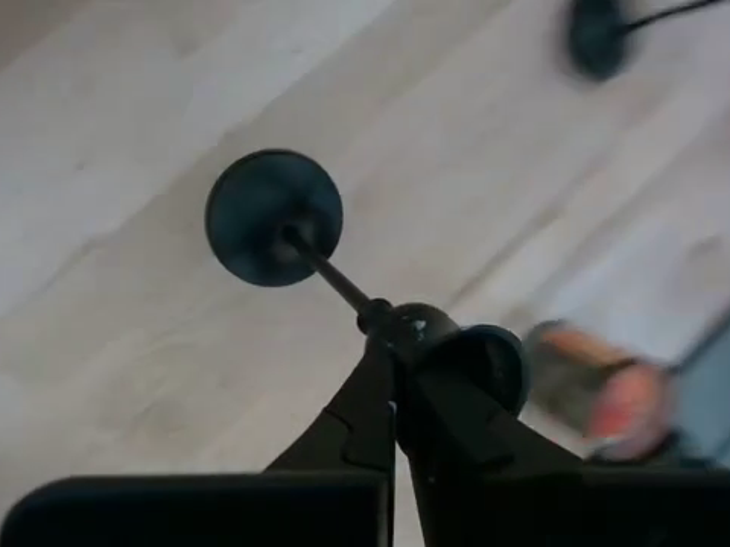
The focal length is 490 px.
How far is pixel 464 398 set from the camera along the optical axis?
7.8 centimetres

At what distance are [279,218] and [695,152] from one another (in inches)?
16.53

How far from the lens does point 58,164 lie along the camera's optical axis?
25.8 centimetres

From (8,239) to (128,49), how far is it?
0.399ft

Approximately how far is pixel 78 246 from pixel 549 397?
12.97 inches

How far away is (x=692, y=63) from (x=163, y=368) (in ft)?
1.613

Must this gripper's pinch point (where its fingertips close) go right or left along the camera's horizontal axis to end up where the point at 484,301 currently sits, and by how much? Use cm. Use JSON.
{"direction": "right", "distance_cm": 8.9}

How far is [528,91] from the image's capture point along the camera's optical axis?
0.371 m

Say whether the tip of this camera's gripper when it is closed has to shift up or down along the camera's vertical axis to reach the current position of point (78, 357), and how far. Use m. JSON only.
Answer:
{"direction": "down", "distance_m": 0.030}

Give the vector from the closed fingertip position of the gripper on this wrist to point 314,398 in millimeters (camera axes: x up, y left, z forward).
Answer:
(-70, 42, 241)

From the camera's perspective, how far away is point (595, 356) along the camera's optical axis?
1.206 ft

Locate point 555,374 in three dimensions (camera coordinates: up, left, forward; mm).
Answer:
(-75, -141, 368)

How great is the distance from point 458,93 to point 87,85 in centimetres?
23.4

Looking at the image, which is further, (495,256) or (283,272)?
(495,256)

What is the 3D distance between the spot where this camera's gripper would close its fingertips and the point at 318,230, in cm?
13.8

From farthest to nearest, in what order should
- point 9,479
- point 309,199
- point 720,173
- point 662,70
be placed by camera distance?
point 720,173
point 662,70
point 9,479
point 309,199

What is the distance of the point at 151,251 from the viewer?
286 millimetres

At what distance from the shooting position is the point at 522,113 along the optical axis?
0.373m

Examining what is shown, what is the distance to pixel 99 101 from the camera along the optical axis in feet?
0.853

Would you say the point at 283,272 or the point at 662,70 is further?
the point at 662,70

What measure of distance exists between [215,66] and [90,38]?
2.55 inches

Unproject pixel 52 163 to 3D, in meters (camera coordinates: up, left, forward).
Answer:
(0.059, 0.169, 0.257)

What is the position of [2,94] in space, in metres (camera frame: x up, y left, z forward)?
(0.091, 0.185, 0.241)

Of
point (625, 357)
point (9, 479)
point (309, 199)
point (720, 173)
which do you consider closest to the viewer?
point (309, 199)

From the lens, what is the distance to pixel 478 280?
38.9 centimetres

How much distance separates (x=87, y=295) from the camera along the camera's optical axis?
0.908 ft

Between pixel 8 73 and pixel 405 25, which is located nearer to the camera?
pixel 8 73
